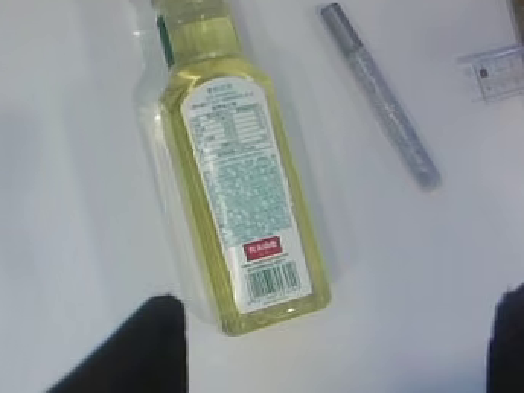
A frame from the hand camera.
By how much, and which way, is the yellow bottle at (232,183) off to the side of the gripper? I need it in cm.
5.2 cm left
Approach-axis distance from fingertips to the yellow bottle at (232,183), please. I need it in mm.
241 mm
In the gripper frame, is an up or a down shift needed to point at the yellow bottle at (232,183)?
down
